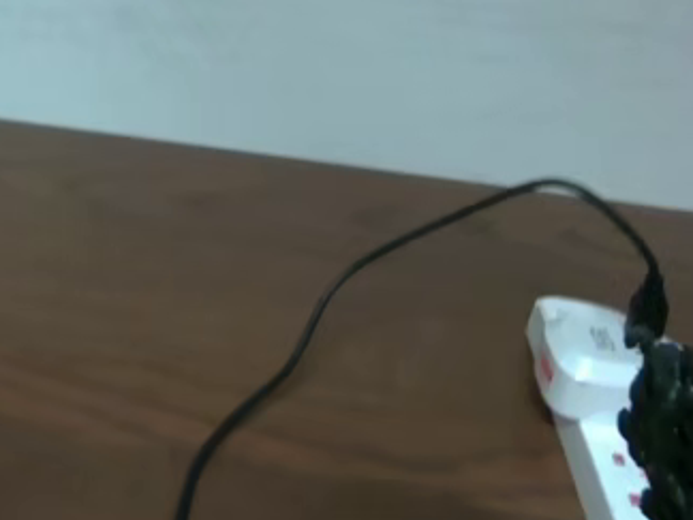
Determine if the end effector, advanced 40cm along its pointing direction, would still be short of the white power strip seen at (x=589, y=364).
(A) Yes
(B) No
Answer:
(B)
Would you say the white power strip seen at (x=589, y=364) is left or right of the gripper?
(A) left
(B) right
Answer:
(B)
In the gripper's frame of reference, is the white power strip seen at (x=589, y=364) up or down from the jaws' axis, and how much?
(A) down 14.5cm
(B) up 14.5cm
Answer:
(A)
